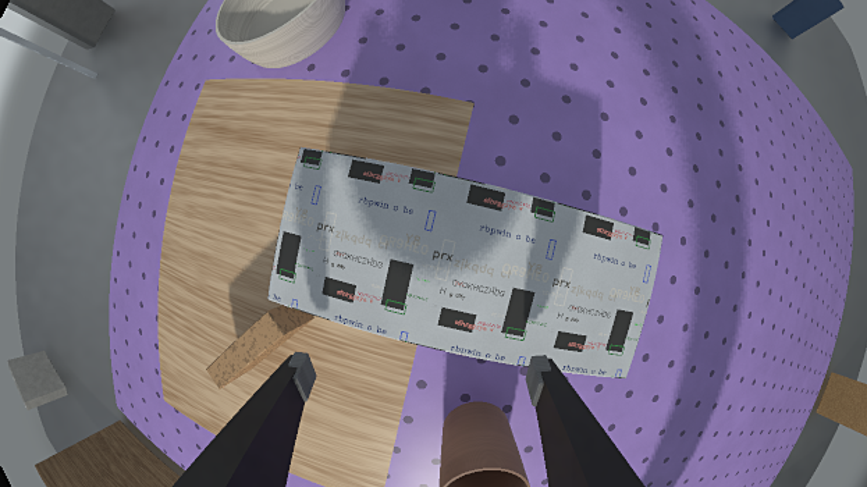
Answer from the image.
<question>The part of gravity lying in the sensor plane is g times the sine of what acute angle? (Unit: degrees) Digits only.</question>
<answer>3</answer>
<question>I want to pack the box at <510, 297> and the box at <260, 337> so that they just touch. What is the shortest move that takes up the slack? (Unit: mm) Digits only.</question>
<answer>28</answer>
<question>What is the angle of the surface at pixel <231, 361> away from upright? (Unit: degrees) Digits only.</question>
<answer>90</answer>
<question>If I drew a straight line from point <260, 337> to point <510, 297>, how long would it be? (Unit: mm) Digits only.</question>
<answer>160</answer>
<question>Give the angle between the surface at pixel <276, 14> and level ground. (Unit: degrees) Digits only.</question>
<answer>0</answer>
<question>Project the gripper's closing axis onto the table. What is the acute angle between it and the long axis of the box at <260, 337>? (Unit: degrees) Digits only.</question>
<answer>37</answer>
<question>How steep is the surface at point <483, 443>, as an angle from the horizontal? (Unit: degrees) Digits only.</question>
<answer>90</answer>
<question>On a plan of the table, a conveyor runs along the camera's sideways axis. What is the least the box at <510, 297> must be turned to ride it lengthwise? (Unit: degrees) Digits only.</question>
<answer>13</answer>
